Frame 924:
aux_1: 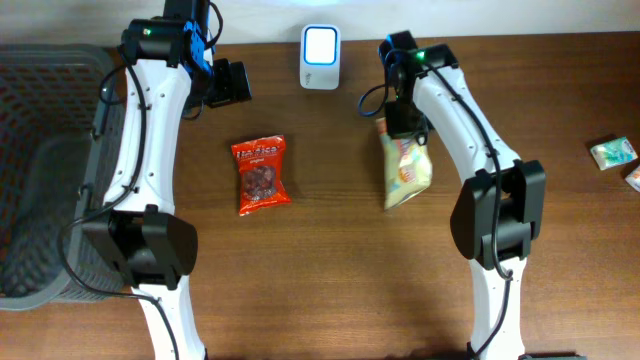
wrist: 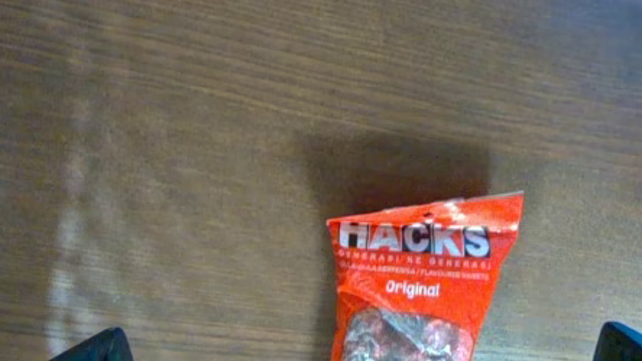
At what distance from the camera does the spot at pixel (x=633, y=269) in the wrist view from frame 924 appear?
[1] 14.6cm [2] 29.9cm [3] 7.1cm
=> [2]
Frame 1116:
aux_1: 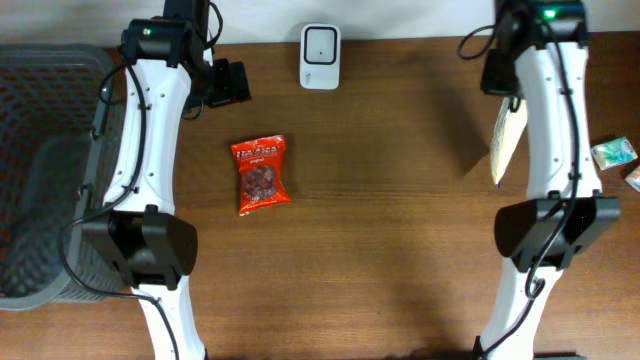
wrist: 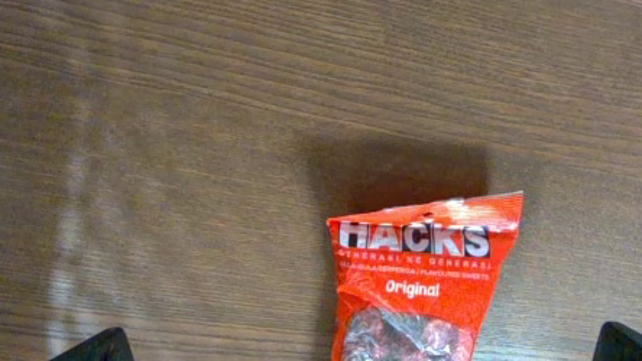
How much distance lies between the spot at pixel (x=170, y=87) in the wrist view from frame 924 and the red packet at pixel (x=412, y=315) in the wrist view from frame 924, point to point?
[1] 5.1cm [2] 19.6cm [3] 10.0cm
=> [2]
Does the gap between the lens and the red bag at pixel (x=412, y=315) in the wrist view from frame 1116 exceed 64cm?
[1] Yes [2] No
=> [2]
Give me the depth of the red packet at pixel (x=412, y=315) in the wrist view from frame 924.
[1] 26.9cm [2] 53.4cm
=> [1]
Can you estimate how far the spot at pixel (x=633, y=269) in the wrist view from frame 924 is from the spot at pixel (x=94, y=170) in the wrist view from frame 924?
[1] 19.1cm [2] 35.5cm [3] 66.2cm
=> [2]
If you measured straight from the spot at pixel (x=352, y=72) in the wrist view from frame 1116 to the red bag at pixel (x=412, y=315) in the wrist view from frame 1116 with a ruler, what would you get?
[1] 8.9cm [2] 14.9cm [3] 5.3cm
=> [2]
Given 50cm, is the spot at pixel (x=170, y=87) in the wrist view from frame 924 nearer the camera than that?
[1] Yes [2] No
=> [1]
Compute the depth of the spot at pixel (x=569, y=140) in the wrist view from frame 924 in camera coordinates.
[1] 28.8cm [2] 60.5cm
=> [1]
